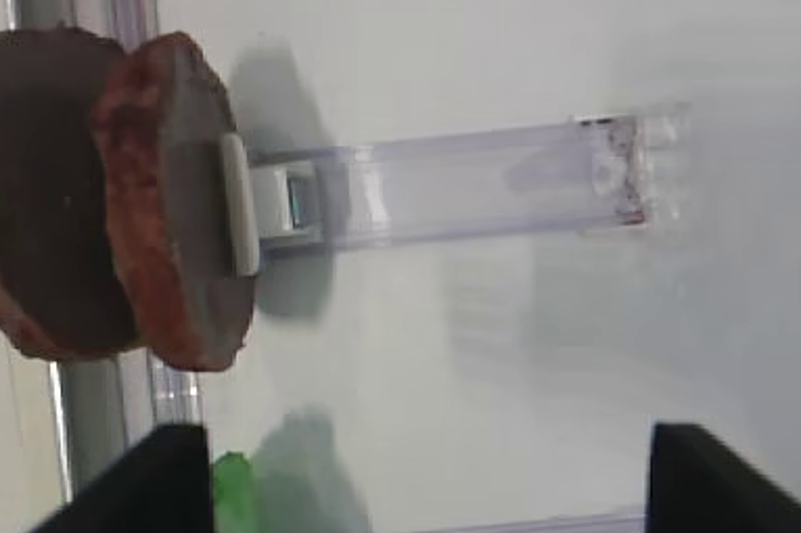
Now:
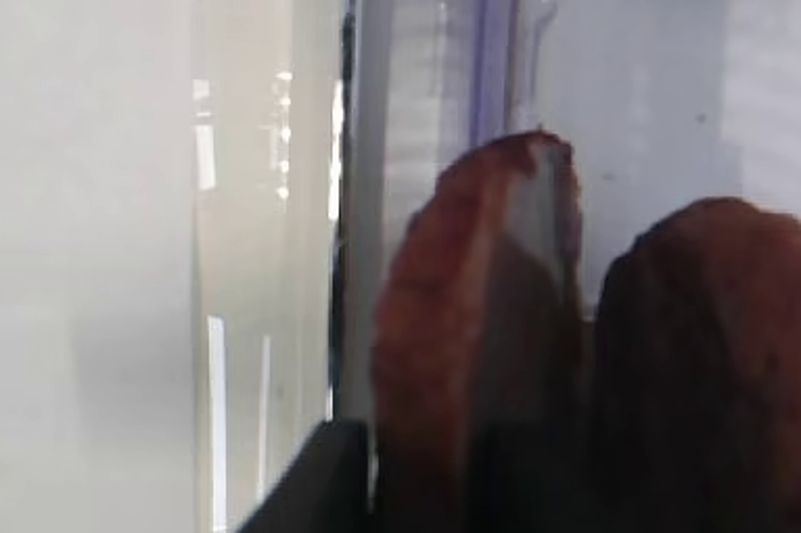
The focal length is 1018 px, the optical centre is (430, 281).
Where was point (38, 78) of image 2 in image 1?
out of view
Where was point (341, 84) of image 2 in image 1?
hidden
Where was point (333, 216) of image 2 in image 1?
hidden
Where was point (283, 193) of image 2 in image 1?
hidden
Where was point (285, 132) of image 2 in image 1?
hidden
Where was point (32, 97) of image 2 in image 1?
out of view
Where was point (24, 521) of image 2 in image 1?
out of view
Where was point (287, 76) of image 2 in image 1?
hidden
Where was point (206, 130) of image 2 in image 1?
out of view
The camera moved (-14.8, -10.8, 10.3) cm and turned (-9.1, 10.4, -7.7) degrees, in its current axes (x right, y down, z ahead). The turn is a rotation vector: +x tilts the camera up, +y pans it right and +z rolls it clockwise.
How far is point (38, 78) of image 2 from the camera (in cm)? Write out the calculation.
In image 1: out of view, so can't triangulate
Estimated depth ≈ 17.8 cm
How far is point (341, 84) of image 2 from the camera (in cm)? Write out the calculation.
In image 1: hidden, so can't triangulate
Estimated depth ≈ 18.3 cm
